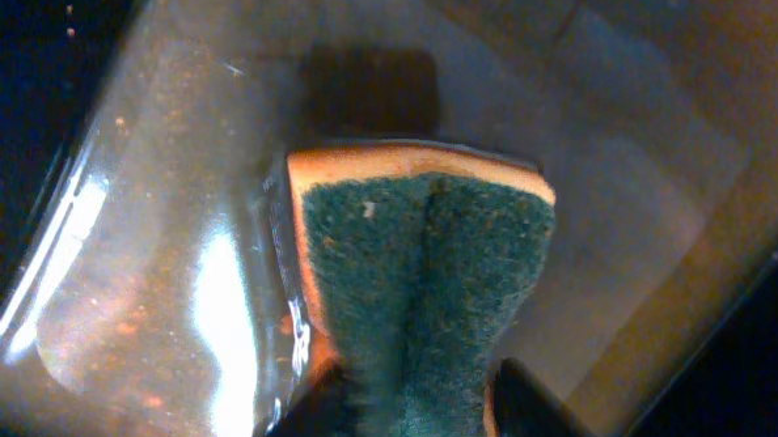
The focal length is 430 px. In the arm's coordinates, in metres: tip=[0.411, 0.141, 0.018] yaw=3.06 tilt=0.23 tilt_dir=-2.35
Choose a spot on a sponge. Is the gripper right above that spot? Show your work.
Sponge: pixel (455, 285)
Spot straight below the gripper: (418, 379)
Offset right in the image ≈ 0.005 m
Offset up in the image ≈ 0.026 m
Image right, in the arm's axes = (cos(yaw), sin(yaw)) = (cos(3.06), sin(3.06)) = (-0.997, 0.082)
Image up, in the arm's axes = (-sin(yaw), cos(yaw)) = (-0.082, -0.997)
Move = offset right * image right + offset up * image up = 0.005 * (-0.997, 0.082) + 0.026 * (-0.082, -0.997) = (-0.007, -0.026) m
Goal = tip + move = (0.411, 0.141) + (-0.007, -0.026) = (0.404, 0.115) m
Length of the move = sqrt((-0.007)^2 + (-0.026)^2) = 0.027 m
Lined up (within 0.02 m)? 0.027 >= 0.02, so no
